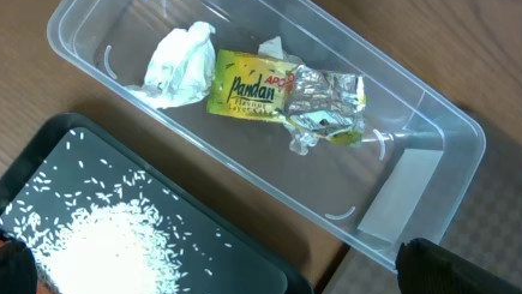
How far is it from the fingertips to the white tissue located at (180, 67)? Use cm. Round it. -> 25
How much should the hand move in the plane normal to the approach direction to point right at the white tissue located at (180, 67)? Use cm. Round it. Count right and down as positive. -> (-3, 3)
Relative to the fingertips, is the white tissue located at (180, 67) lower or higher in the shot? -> higher
